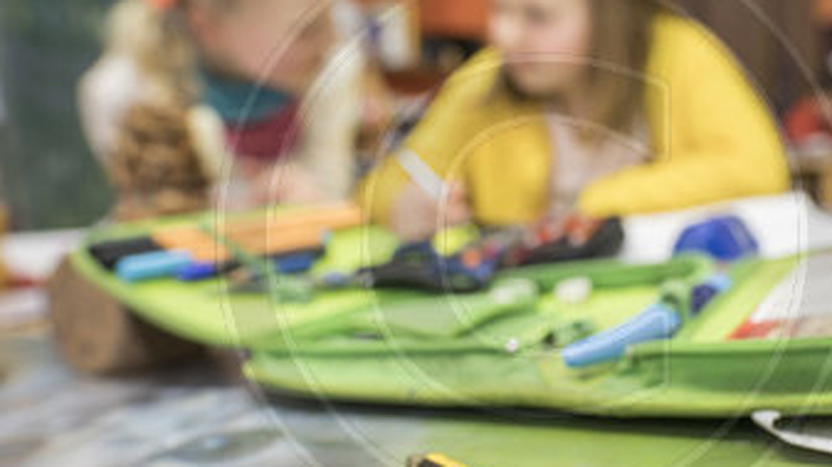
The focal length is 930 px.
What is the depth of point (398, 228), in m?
0.391
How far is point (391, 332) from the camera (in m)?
0.312
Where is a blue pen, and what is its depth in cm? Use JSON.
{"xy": [643, 327], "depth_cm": 28.7}
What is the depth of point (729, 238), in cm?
42.1
